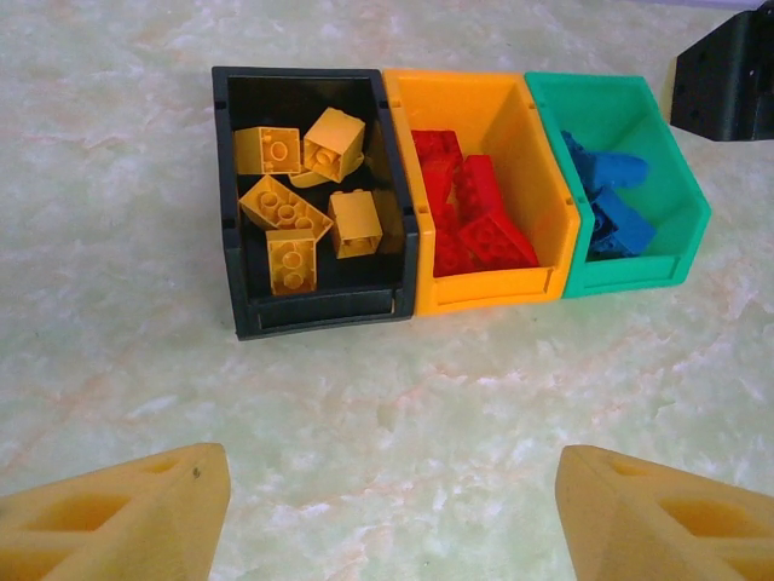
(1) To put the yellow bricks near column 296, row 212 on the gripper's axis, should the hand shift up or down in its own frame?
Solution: Move down.
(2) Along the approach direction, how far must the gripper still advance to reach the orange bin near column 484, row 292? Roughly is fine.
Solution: About 0.23 m.
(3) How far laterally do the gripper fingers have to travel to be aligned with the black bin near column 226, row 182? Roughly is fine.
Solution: It's 0.10 m to the left.
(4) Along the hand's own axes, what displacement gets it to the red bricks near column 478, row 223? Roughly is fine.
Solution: Using the gripper's own axes, the move from the fingertips to the red bricks near column 478, row 223 is 0.06 m to the right, 0.06 m down and 0.27 m forward.
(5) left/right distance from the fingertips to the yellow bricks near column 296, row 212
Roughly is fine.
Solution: Just about 0.08 m to the left.
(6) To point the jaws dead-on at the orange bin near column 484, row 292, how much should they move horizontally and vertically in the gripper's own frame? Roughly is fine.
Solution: You'd move 0.07 m to the right and 0.10 m down.
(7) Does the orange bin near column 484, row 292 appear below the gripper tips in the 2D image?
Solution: No.
